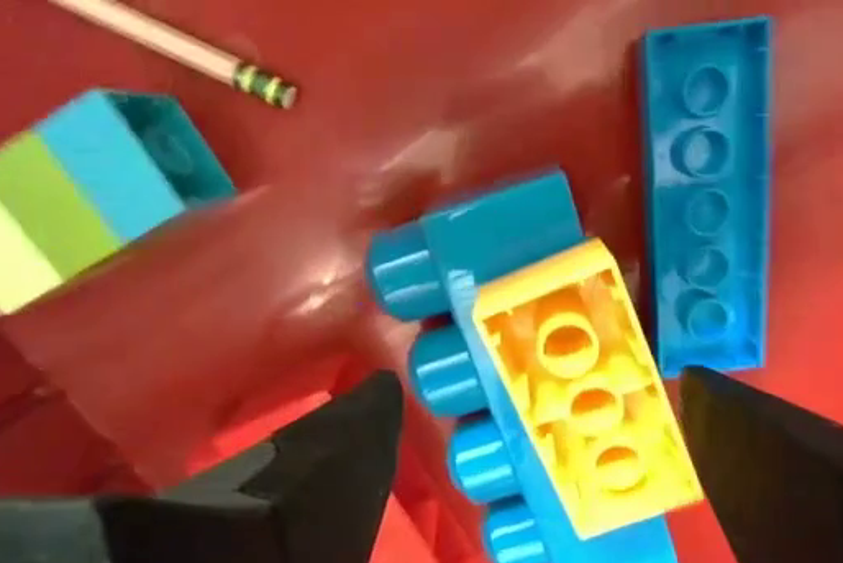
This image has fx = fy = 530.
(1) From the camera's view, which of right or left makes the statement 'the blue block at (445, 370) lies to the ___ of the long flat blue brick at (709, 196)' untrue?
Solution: right
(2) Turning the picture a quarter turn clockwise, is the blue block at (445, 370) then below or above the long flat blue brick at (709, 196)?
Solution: above
